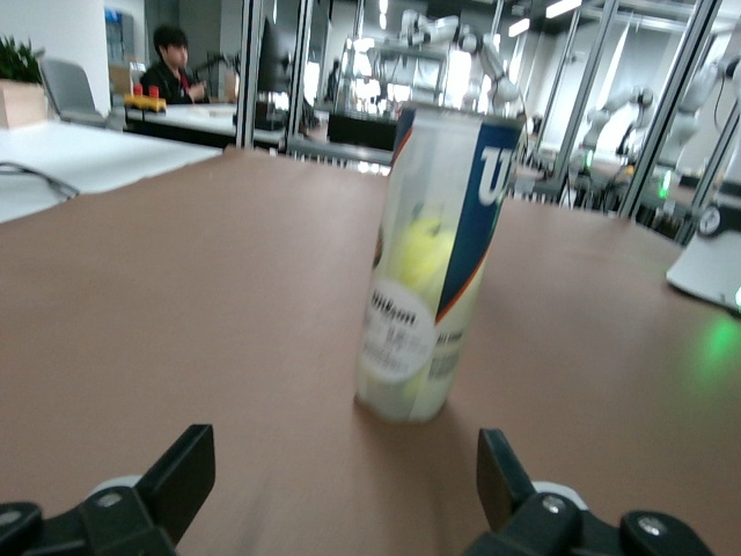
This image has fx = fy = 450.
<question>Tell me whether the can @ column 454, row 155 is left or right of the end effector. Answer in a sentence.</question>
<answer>Relative to the end effector, the can @ column 454, row 155 falls on the right.</answer>
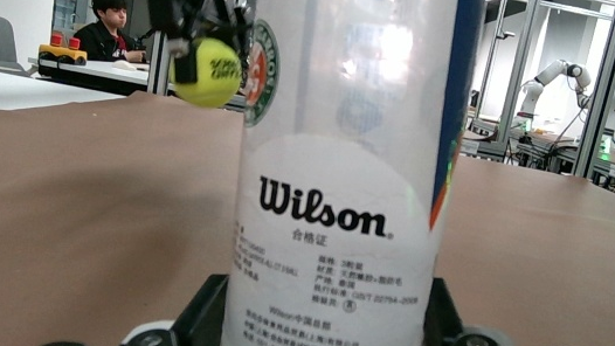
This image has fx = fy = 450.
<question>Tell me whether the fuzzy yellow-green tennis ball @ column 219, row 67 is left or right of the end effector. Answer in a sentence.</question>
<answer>Relative to the end effector, the fuzzy yellow-green tennis ball @ column 219, row 67 falls on the left.</answer>
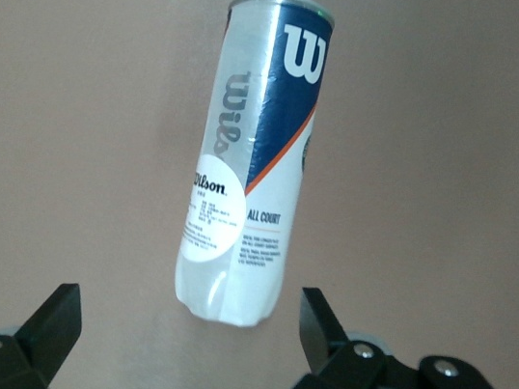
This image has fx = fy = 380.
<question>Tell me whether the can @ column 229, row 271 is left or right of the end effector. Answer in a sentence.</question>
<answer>Relative to the end effector, the can @ column 229, row 271 falls on the right.</answer>
